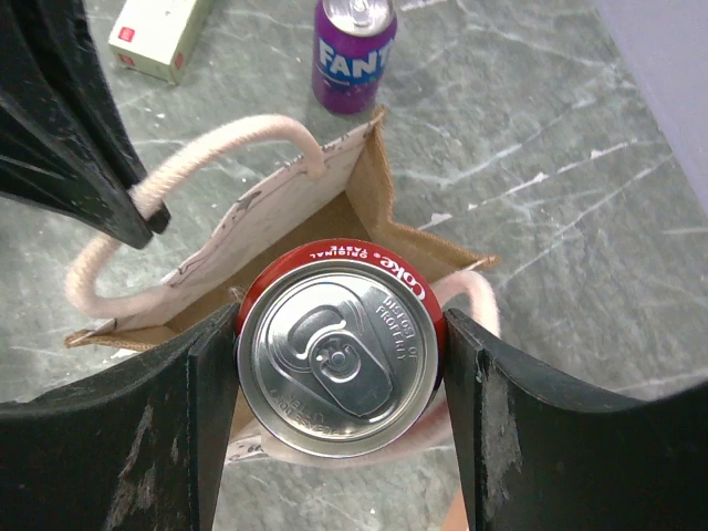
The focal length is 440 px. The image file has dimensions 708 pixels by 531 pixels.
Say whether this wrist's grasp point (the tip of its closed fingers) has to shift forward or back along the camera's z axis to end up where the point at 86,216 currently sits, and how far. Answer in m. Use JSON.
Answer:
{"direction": "forward", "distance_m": 0.026}

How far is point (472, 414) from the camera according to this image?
4.27 inches

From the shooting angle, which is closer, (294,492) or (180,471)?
(180,471)

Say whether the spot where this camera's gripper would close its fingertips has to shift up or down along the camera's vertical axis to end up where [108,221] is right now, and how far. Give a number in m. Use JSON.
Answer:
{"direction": "up", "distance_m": 0.033}

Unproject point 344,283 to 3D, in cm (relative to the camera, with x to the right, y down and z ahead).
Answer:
(-0.5, 0.6, 11.7)

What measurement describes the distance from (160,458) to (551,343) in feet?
1.355

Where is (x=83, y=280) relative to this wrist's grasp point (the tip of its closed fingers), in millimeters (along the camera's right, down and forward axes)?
(-114, -9, 31)

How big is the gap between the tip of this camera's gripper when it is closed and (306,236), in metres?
0.253

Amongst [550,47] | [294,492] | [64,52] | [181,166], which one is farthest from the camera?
[550,47]

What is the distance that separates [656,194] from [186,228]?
1.590ft

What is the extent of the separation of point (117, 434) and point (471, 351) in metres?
0.079

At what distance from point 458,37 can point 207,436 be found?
19.00 inches

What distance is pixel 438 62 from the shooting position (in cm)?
45.5

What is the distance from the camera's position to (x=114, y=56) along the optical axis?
395 millimetres

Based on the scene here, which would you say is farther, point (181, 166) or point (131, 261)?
point (131, 261)

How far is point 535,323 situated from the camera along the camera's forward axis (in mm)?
423

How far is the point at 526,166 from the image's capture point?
44.9 cm

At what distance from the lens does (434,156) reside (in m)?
0.437

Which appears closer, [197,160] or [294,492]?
[197,160]

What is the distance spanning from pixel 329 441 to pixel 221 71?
1.327ft

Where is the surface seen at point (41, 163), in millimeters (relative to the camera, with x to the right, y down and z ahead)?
(-116, -36, 155)

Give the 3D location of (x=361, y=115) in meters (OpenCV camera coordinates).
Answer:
(-0.001, -0.146, 0.433)

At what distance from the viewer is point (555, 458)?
0.065 metres

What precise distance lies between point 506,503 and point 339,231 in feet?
1.060

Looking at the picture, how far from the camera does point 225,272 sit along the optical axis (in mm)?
356

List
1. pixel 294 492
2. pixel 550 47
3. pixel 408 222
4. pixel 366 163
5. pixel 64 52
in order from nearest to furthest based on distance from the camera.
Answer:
1. pixel 64 52
2. pixel 366 163
3. pixel 294 492
4. pixel 408 222
5. pixel 550 47

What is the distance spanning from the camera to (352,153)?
29.7 cm
